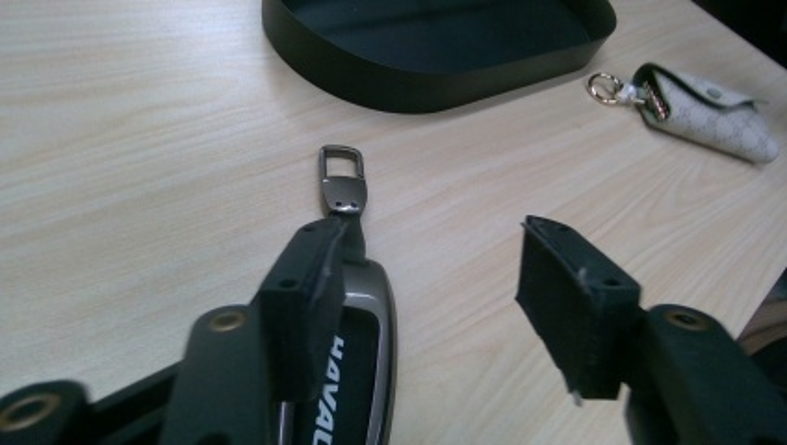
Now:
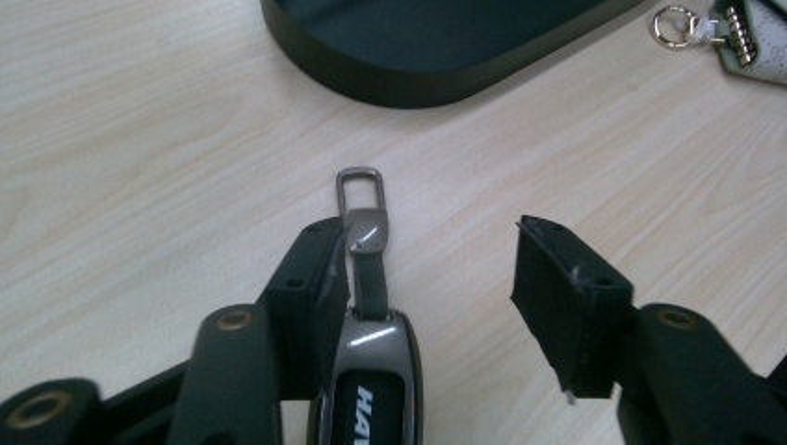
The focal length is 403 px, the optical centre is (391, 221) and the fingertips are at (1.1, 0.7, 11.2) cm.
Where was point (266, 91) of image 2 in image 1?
[259, 79]
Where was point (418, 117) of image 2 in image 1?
[396, 119]
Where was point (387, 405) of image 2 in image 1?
[359, 350]
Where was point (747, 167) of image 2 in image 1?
[674, 196]
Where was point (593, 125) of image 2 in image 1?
[546, 147]
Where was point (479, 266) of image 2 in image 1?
[450, 243]
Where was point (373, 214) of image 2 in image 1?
[352, 181]
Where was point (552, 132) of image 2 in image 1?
[512, 147]
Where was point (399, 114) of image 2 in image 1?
[379, 114]
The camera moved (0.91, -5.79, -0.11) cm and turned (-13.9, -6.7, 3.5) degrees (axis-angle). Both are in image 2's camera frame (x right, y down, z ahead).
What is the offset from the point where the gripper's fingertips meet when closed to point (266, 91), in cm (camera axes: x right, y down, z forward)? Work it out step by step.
In image 1: (259, 79)
Lens distortion: small
Without the rotation = (259, 79) rotated by (13.9, 6.7, -3.5) degrees = (285, -28)
Parallax in y = -28 - 91 = -119 px
Pixels from centre = -28 - 221 = -249 px
Depth = (focal length · move down - pixels from centre · move ahead) / parallax = (403 · (-5.79) - (-249) · (-0.11)) / (-119) = (-2333.37 - 27.39) / (-119) = -2360.76 / (-119) = 19.8 cm
Right of the camera = (x - centre x) · depth / focal length = (266 - 391) · 19.8 / 403 = -6.1 cm
Down from the camera = (y - centre y) · depth / focal length = (91 - 221) · 19.8 / 403 = -6.4 cm
Offset = (right, down, depth) - fingertips = (-6.1, -6.4, 19.8) - (1.1, 0.7, 11.2) = (-7.2, -7.1, 8.6) cm
Between the fingers? no
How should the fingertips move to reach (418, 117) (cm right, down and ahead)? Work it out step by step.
In image 1: (396, 119)
Lens distortion: small
Without the rotation = (396, 119) rotated by (13.9, 6.7, -3.5) degrees = (436, 3)
Parallax in y = 3 - 117 = -114 px
Pixels from centre = 3 - 221 = -218 px
Depth = (focal length · move down - pixels from centre · move ahead) / parallax = (403 · (-5.79) - (-218) · (-0.11)) / (-114) = (-2333.37 - 23.98) / (-114) = -2357.35 / (-114) = 20.7 cm
Right of the camera = (x - centre x) · depth / focal length = (418 - 391) · 20.7 / 403 = 1.4 cm
Down from the camera = (y - centre y) · depth / focal length = (117 - 221) · 20.7 / 403 = -5.3 cm
Offset = (right, down, depth) - fingertips = (1.4, -5.3, 20.7) - (1.1, 0.7, 11.2) = (0.3, -6.0, 9.5) cm
Between the fingers? no
